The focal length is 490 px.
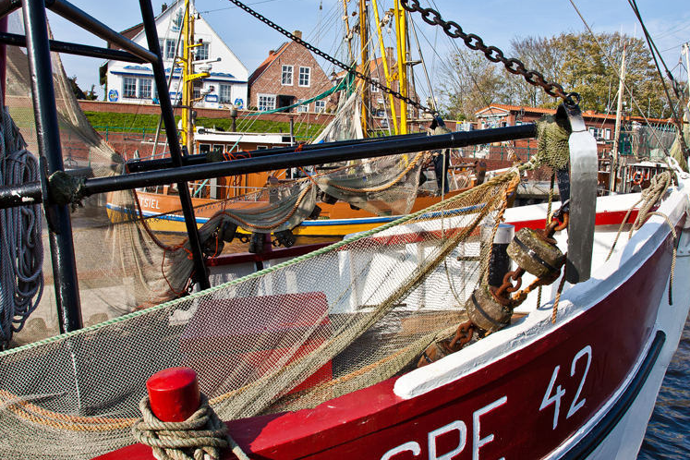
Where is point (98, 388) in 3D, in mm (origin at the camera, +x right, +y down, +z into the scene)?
(-882, 564, 1817)

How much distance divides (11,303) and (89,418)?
31.0 inches

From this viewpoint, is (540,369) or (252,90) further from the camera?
(252,90)

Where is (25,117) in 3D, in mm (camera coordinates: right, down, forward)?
(-2123, -750, 3296)

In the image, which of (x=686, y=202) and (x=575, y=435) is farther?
(x=686, y=202)

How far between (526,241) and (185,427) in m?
1.42

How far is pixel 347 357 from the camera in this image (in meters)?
2.13

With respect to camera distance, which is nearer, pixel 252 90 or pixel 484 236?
pixel 484 236

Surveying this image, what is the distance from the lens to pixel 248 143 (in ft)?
55.9

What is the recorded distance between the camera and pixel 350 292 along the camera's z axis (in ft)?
6.84

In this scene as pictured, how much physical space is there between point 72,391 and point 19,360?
0.21m

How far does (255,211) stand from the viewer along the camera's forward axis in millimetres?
7495

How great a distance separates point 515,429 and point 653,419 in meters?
4.81

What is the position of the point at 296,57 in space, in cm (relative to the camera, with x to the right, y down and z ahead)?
(-372, -1318, 3718)

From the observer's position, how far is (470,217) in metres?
2.18

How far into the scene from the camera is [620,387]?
317 cm

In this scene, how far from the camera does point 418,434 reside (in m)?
1.92

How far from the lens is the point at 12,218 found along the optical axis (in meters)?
2.27

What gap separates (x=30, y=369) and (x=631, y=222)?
6.20 metres

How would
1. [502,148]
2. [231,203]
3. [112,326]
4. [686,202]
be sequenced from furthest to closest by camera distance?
[502,148]
[231,203]
[686,202]
[112,326]

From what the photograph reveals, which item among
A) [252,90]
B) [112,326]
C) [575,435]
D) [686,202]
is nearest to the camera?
[112,326]

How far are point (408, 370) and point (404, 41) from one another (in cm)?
1498

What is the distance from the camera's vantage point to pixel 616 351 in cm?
293
